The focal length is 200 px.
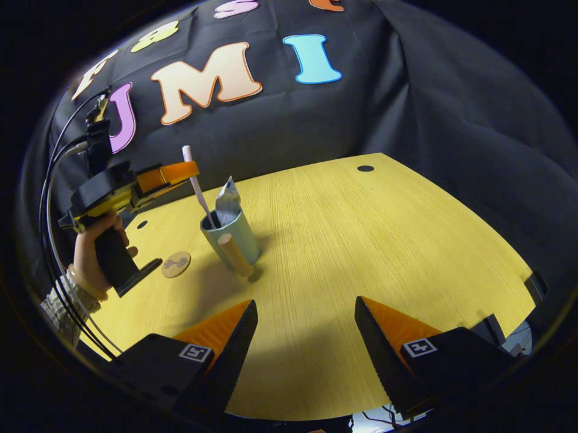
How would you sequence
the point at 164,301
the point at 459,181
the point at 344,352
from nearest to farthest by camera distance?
1. the point at 344,352
2. the point at 164,301
3. the point at 459,181

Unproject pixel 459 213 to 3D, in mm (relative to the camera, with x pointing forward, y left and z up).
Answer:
(303, -374, 10)

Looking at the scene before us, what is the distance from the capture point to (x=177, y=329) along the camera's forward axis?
8.86 inches

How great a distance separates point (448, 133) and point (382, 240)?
0.587m

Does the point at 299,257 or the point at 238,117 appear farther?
the point at 238,117

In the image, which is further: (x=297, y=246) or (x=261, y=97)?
(x=261, y=97)

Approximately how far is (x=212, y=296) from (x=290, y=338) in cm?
15.9

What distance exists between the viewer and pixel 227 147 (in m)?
0.641

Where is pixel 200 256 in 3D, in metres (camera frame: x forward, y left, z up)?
(0.384, 0.194, -0.097)

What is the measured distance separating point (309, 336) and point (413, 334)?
6.32 inches

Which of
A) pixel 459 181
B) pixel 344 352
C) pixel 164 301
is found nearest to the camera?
pixel 344 352

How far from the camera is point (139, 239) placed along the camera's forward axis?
1.720ft

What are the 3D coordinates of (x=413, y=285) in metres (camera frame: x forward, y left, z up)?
(0.219, -0.176, -0.112)

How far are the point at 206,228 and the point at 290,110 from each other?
1.739 ft

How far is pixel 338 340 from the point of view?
18.3 centimetres

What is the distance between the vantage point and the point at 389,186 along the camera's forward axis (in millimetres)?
450

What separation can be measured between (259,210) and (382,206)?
0.994ft

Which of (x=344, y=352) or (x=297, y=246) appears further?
(x=297, y=246)

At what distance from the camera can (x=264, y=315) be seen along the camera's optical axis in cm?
23.8

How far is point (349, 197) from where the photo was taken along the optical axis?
0.454 meters

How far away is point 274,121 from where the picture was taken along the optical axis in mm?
600

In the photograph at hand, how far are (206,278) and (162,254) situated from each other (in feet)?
0.662

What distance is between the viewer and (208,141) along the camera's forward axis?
0.614 metres
